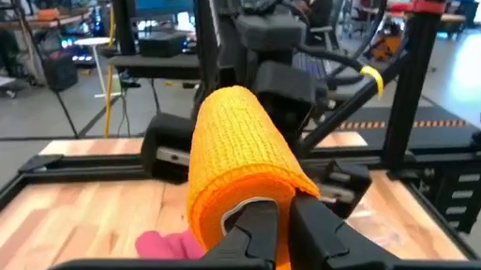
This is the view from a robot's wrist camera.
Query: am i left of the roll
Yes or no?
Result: No.
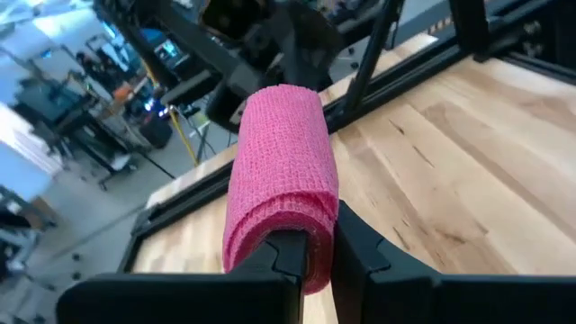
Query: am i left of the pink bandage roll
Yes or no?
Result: No.
